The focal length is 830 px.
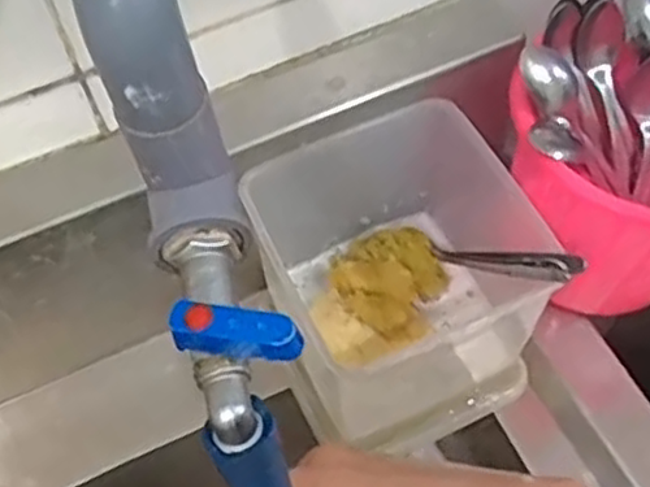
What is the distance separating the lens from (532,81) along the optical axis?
1.529ft

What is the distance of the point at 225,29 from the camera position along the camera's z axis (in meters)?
0.50

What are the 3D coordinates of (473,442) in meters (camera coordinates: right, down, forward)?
(0.120, 0.160, 0.675)

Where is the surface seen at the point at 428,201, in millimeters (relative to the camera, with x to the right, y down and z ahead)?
(70, -28, 564)

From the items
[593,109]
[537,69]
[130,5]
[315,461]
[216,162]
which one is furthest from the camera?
[593,109]

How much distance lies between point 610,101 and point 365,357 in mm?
219

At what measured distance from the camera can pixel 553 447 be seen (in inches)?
20.94

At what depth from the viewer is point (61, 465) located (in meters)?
0.55

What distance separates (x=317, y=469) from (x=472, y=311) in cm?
24.2

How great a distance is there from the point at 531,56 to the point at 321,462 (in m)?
0.26

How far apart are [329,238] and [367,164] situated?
61mm

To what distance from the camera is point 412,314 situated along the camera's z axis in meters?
0.53

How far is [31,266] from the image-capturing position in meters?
0.45

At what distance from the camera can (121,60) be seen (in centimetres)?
22.0

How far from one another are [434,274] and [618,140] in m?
0.14

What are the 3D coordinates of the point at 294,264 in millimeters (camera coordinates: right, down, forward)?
(-20, 14, 557)

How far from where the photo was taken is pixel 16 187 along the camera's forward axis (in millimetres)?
439

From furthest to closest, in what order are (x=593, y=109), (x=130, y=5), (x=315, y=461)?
(x=593, y=109)
(x=315, y=461)
(x=130, y=5)

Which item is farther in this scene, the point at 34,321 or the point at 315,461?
the point at 34,321

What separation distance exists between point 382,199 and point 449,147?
0.07m

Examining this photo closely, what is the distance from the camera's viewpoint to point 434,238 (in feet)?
1.88

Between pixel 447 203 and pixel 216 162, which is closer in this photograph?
pixel 216 162

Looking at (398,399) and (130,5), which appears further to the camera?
(398,399)
